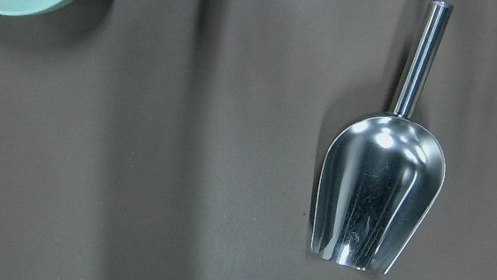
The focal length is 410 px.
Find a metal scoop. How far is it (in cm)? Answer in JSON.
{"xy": [382, 176], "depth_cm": 35.1}
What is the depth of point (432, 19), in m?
0.317
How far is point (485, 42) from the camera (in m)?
0.370
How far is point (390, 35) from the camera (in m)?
0.371
